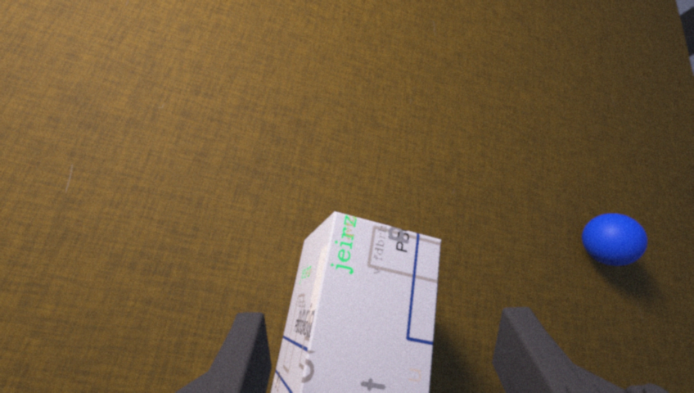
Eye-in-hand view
Q1. I need the actual distance from the box at pixel (361, 311) to the ball at pixel (615, 239), not the on-screen one. In centimeters, please. Digits only.
A1. 21.8

Q2. checking depth order, the box at pixel (361, 311) or the spot at pixel (40, 239) nearer the camera?
A2. box at pixel (361, 311)

Q3. I'm checking: the ball at pixel (615, 239) further than 10 centimetres from the camera?
A3. Yes.

Q4. Please compute the straight-line distance between the spot at pixel (40, 239) and the spot at pixel (84, 284). In centimeters, please. Digits only.
A4. 3.2

Q5. Figure out whether the spot at pixel (84, 284) or the spot at pixel (484, 335) is nearer the camera.
A5. spot at pixel (84, 284)

Q6. What's the z-distance of the spot at pixel (588, 165) from the camera (centimeters)? Digits only.
A6. 31.4

Q7. Can you tell me which is farther away, the spot at pixel (448, 339) or the spot at pixel (51, 281)?
A7. spot at pixel (448, 339)

